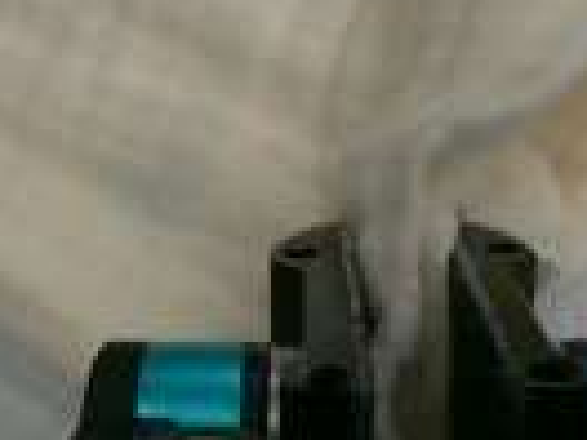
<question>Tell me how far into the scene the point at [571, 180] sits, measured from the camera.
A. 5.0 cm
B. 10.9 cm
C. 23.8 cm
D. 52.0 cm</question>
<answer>B.</answer>
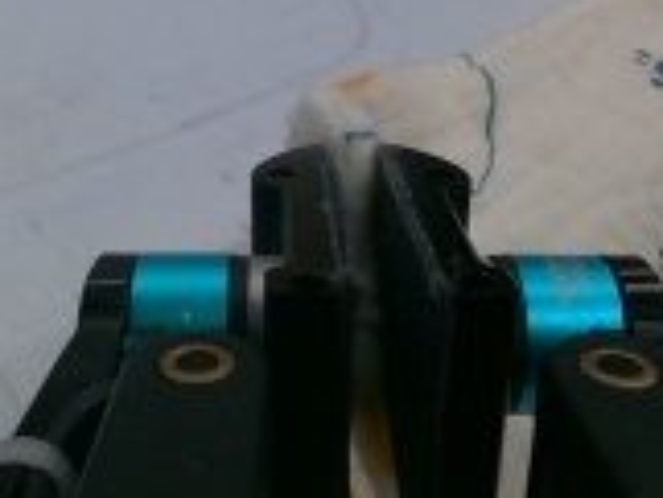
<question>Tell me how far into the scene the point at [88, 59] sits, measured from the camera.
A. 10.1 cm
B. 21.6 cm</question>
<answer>B.</answer>
